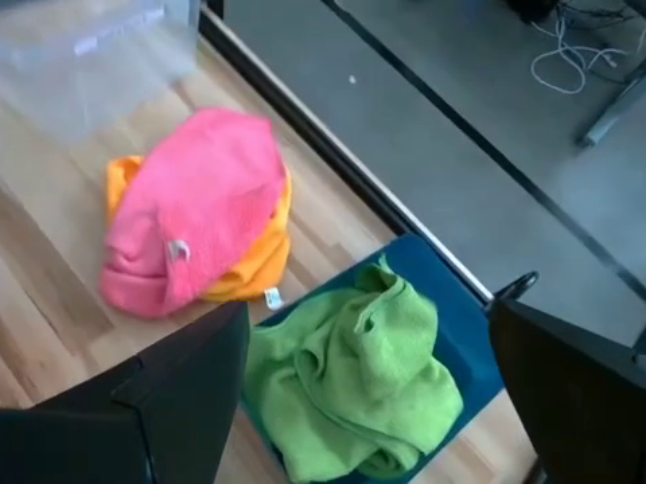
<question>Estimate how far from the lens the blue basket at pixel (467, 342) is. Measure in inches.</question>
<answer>19.0 inches</answer>
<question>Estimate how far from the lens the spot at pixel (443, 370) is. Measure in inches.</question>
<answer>16.4 inches</answer>
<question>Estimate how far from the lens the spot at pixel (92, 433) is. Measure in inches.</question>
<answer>1.9 inches</answer>
